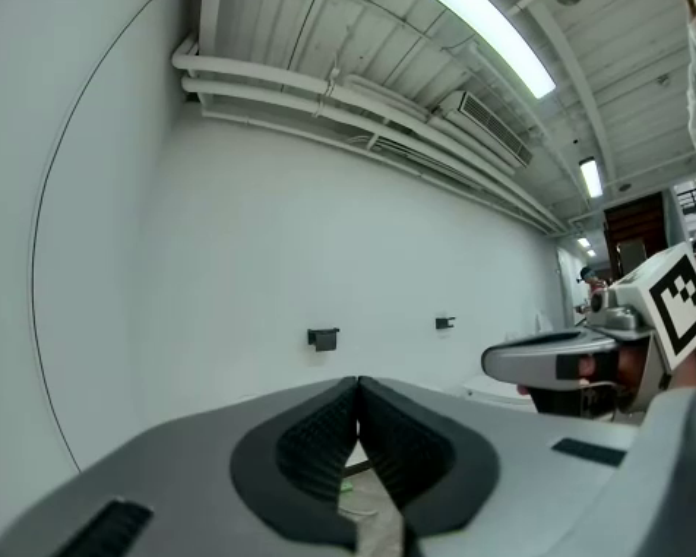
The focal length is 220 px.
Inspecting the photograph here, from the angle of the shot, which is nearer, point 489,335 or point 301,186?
point 301,186

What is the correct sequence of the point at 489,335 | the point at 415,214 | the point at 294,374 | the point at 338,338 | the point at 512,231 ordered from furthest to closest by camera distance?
the point at 512,231 > the point at 489,335 > the point at 415,214 > the point at 338,338 > the point at 294,374

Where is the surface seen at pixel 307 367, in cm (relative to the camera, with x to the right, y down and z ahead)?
(-24.9, 55.1, 130.5)

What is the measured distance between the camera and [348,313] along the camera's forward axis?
4.829ft

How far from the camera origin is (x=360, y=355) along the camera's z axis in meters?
1.456

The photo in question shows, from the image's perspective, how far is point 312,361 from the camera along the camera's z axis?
4.333 feet

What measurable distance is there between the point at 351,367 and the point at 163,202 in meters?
1.590

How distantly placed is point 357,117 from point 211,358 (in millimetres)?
1804

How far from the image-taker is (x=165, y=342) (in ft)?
3.272

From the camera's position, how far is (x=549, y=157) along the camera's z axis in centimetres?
184.4

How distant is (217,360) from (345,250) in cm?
106.2

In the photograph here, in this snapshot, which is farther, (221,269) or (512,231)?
(512,231)

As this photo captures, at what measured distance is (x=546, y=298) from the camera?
292.7 centimetres

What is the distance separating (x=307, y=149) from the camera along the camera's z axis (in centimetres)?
154.3

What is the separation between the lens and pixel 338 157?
5.405 ft

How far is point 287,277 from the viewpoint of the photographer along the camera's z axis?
1.344 meters

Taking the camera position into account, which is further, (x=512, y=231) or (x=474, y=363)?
(x=512, y=231)

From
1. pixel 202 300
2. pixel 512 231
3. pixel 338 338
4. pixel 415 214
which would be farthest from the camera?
pixel 512 231

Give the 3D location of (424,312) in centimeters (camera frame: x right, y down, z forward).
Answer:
(63.0, 28.0, 174.8)

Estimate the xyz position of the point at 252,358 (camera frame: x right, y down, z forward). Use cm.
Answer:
(-54.9, 46.3, 118.2)

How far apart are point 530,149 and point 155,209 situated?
3237mm

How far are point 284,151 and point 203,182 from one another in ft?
2.006

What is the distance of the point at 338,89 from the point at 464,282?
76.61 inches
